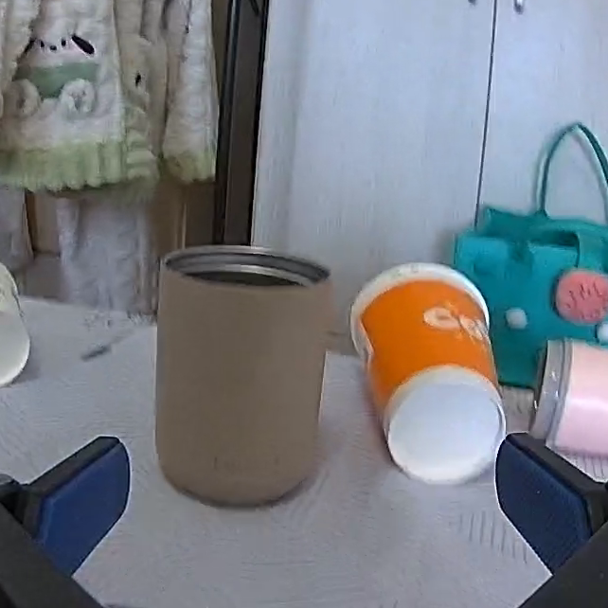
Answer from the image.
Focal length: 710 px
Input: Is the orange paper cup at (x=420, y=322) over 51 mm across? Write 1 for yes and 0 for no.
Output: 1
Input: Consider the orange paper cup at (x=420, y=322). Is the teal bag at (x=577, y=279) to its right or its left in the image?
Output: Right
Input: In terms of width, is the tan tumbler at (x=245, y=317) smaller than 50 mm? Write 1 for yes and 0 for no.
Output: 0
